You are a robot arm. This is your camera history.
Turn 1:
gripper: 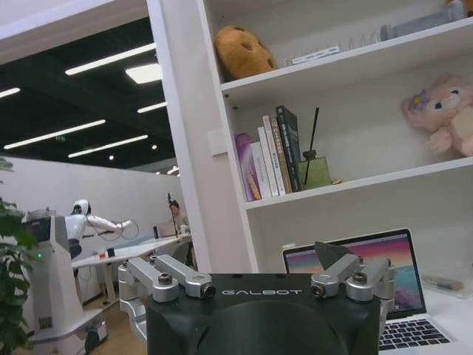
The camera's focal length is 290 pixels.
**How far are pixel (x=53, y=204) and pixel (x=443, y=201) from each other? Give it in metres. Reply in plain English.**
A string stretched from pixel (x=53, y=204) to pixel (x=443, y=201) would measure 4.64 meters.

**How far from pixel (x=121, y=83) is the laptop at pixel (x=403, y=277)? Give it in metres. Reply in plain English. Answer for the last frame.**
The segment joining the laptop at pixel (x=403, y=277) and pixel (x=121, y=83) has a length of 6.28 meters.

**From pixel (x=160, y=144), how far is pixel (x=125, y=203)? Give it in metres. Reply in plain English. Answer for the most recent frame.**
The actual distance between pixel (x=160, y=144) and pixel (x=125, y=203) is close to 1.55 meters.

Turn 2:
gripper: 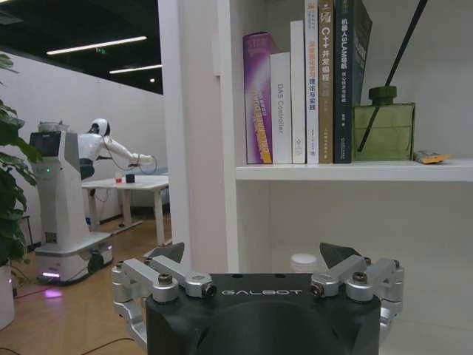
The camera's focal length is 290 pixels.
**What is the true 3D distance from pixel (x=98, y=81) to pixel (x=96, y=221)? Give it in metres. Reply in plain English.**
Between pixel (x=98, y=81) and pixel (x=96, y=221), the distance is 2.18 meters.

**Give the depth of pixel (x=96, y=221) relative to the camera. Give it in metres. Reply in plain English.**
The photo places pixel (x=96, y=221) at a depth of 3.55 meters.

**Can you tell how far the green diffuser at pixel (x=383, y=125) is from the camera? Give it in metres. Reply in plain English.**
Along the camera's viewing axis, the green diffuser at pixel (x=383, y=125) is 0.46 meters out.

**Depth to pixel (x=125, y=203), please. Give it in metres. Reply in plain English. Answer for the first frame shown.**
The distance from the camera to pixel (x=125, y=203) is 5.67 meters.

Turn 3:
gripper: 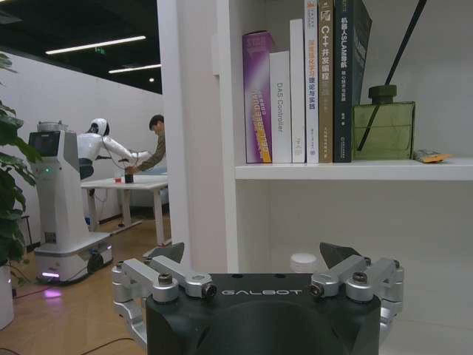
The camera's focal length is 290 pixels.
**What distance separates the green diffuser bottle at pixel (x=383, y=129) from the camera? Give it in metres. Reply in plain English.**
From the viewpoint of this photo, the green diffuser bottle at pixel (x=383, y=129) is 0.46 meters away.

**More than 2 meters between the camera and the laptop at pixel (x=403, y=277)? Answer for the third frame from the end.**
no

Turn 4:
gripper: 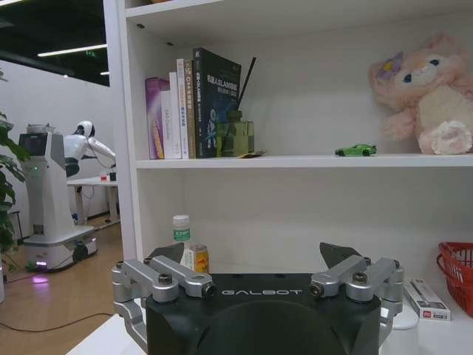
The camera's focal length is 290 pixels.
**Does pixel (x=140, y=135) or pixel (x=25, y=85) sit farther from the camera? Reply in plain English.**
Comparing pixel (x=140, y=135) with pixel (x=25, y=85), the object at greater depth is pixel (x=25, y=85).

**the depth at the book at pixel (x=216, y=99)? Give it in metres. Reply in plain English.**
The camera is separated from the book at pixel (x=216, y=99) by 0.74 meters.

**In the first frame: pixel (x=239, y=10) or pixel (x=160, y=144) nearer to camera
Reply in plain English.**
Looking at pixel (x=239, y=10) and pixel (x=160, y=144), what sits nearer the lens is pixel (x=239, y=10).

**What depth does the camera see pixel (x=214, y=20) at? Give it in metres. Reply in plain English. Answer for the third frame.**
The photo places pixel (x=214, y=20) at a depth of 0.66 meters.

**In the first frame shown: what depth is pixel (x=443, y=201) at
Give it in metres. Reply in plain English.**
From the lens, pixel (x=443, y=201) is about 0.94 meters away.

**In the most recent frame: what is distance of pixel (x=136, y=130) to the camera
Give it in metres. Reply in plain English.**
The camera depth at pixel (x=136, y=130) is 0.71 meters.

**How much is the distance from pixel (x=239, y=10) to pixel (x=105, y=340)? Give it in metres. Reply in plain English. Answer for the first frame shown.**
From pixel (x=239, y=10) to pixel (x=105, y=340) it is 3.12 meters.

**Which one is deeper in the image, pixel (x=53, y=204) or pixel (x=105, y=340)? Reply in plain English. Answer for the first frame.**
From the camera's viewpoint, the farther of pixel (x=105, y=340) and pixel (x=53, y=204) is pixel (x=53, y=204).

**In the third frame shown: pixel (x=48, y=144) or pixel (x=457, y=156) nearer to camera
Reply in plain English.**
Pixel (x=48, y=144) and pixel (x=457, y=156) differ in depth, and the closer of them is pixel (x=457, y=156).

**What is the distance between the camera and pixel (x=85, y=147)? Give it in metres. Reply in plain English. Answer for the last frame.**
Looking through the camera, pixel (x=85, y=147) is about 3.02 meters away.

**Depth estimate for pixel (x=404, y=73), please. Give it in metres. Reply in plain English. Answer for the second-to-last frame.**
The camera depth at pixel (x=404, y=73) is 0.55 meters.

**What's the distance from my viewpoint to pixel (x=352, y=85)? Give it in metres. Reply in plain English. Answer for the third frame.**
The distance from the camera to pixel (x=352, y=85) comes out to 0.43 meters.

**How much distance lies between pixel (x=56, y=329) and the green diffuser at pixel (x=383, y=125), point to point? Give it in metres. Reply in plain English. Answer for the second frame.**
Taking depth into account, pixel (x=56, y=329) and the green diffuser at pixel (x=383, y=125) are 2.23 meters apart.

